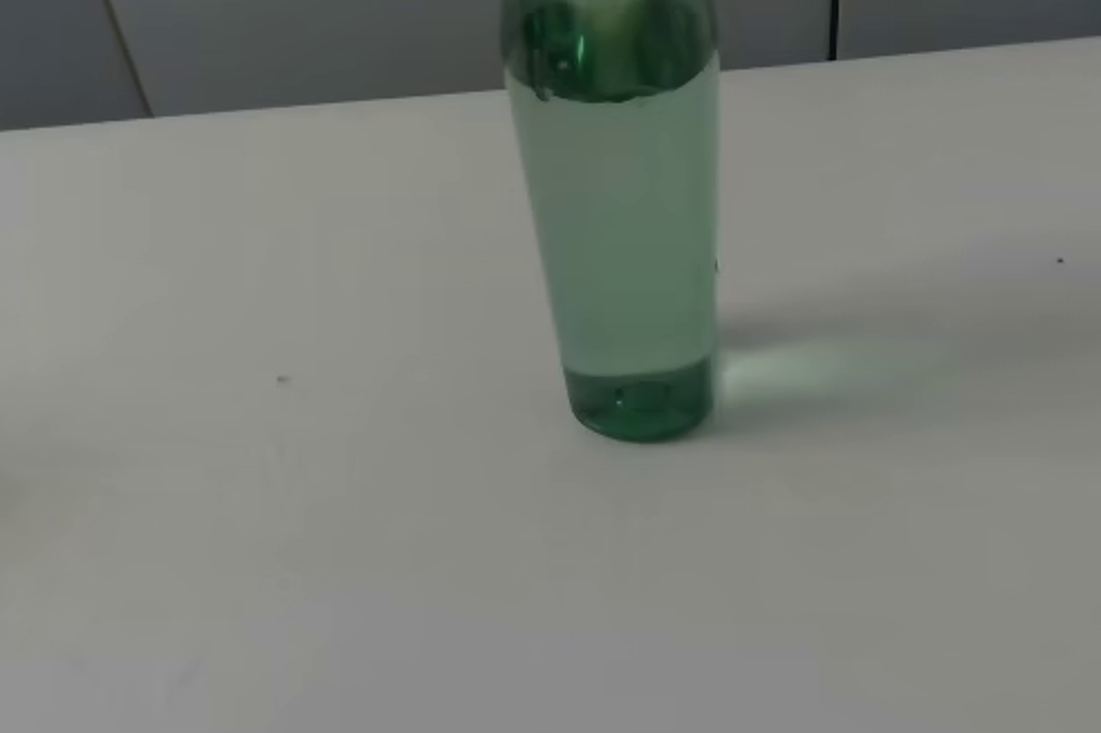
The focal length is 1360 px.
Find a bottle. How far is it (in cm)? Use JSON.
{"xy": [608, 30], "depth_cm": 39.5}
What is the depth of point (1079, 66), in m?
0.700
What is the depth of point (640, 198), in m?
0.437
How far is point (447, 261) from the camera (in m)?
0.605
